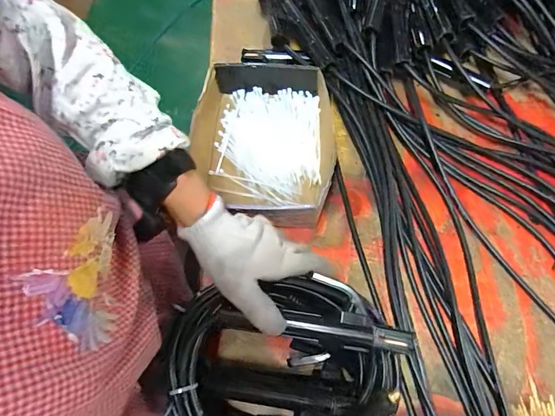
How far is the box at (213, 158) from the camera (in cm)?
56.6
